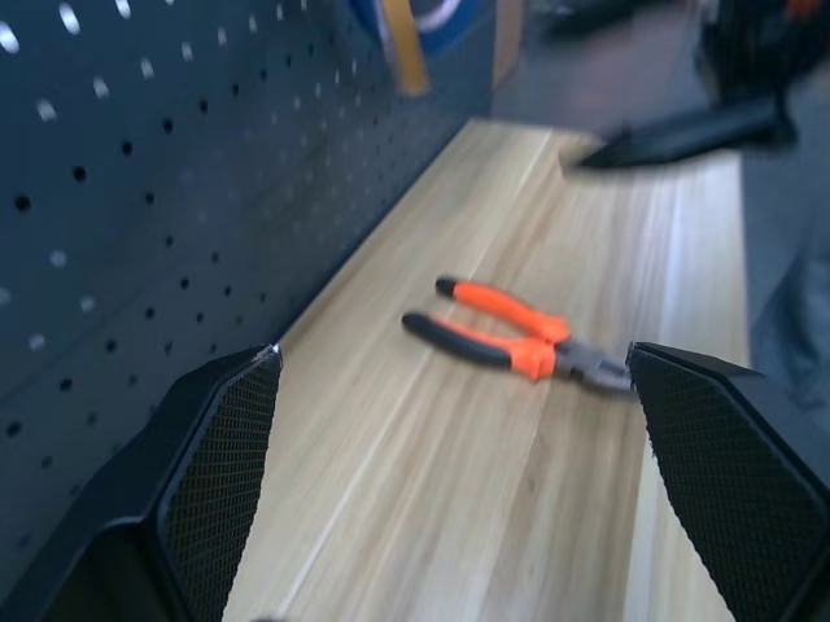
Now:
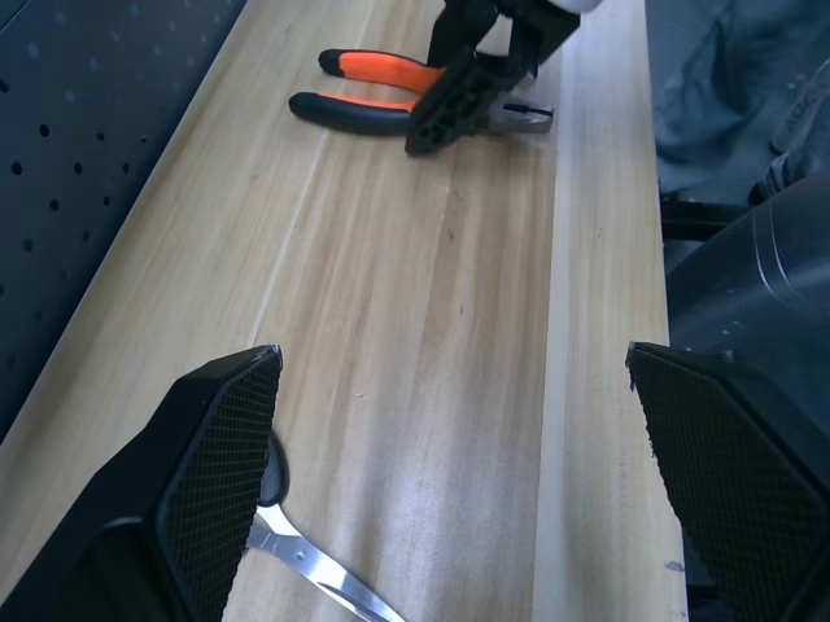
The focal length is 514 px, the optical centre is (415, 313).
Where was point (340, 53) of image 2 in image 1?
[455, 283]
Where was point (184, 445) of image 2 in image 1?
on the gripper
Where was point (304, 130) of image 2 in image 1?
[409, 344]
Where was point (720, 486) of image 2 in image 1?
on the gripper
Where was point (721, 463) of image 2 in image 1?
on the gripper
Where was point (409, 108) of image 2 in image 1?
[508, 346]
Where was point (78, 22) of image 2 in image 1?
[253, 237]
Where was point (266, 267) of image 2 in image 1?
[347, 474]
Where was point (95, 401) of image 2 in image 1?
hidden
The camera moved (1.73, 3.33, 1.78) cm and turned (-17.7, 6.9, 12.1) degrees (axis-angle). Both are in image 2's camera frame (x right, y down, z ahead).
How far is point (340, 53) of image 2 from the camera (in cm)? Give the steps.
In image 1: (455, 283)
Lens distortion: small
With the camera's turn undone = (455, 283) rotated by (17.7, -6.9, -12.1) degrees = (368, 115)
Parallax in y = 115 − 53 = 62 px
Pixels from centre = 115 − 313 = -198 px
Depth = (focal length × move down − pixels from centre × move ahead) ÷ parallax = (514 × 3.33 − (-198) × 1.78) ÷ 62 = (1711.62 − (-352.44)) ÷ 62 = 2064.06 ÷ 62 = 33.3 cm
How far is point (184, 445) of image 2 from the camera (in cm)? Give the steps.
In image 1: it moves with the camera, so can't triangulate
Estimated depth ≈ 6.5 cm
